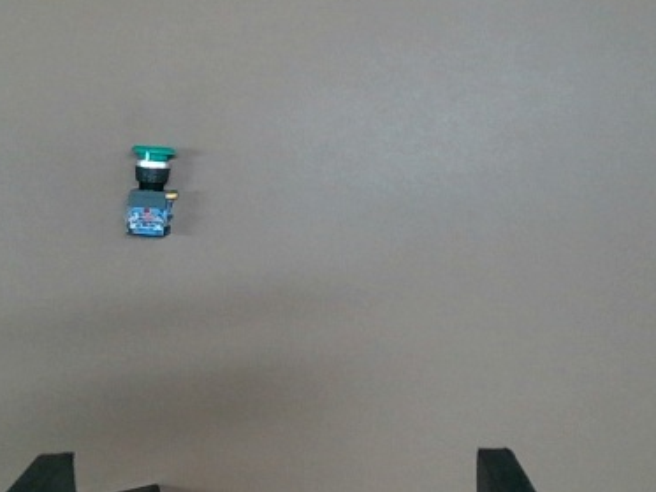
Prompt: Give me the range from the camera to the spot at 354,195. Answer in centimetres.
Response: 61 cm.

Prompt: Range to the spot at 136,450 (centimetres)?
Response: 63 cm.

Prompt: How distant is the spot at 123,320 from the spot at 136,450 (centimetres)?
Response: 12 cm.

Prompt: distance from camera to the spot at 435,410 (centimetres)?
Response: 63 cm.

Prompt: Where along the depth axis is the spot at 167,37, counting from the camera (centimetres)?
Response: 60 cm.

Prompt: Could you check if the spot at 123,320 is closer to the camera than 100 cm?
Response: Yes.

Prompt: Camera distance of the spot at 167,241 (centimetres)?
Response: 61 cm.

